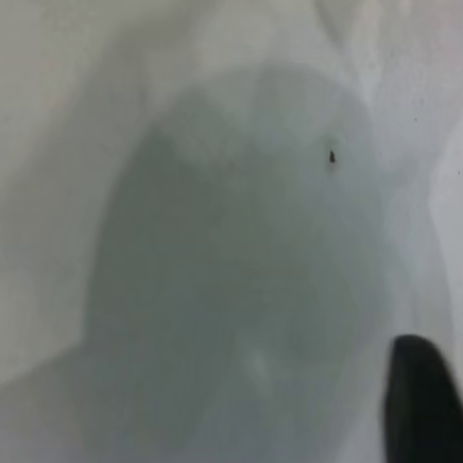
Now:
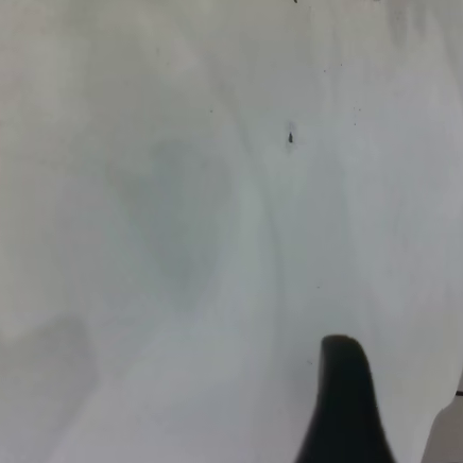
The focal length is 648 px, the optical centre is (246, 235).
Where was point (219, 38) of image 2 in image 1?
[224, 60]
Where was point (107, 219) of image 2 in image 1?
[89, 315]
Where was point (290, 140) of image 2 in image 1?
[331, 160]
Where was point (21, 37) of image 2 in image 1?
out of view
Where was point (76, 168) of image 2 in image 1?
[40, 264]
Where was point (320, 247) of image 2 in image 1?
[380, 276]
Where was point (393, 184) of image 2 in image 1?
out of view
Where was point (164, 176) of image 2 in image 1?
[162, 244]
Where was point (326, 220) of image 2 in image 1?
[386, 241]
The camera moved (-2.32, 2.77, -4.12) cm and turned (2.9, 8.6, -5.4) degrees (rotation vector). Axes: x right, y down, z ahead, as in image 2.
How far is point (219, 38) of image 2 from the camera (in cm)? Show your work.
Match in image 1: (224, 60)
Lens distortion: small
Corrected for the turn = (224, 60) rotated by (-2.9, -8.6, 5.4) degrees = (142, 87)
Shift in x = 142 - 219 = -77 px
Pixels from centre = 142 - 246 = -104 px
Depth = (focal length * move right - pixels from centre * move ahead) / shift = (648 * (-2.32) - (-104) * (-4.12)) / (-77) = (-1503.36 - 428.48) / (-77) = -1931.84 / (-77) = 25.1 cm
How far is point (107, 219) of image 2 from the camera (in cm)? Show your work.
Match in image 1: (89, 315)
Lens distortion: small
Corrected for the turn = (89, 315) rotated by (-2.9, -8.6, 5.4) degrees = (-29, 333)
Shift in x = -29 - 107 = -136 px
Pixels from centre = -29 - 246 = -275 px
Depth = (focal length * move right - pixels from centre * move ahead) / shift = (648 * (-2.32) - (-275) * (-4.12)) / (-136) = (-1503.36 - 1133) / (-136) = -2636.36 / (-136) = 19.4 cm
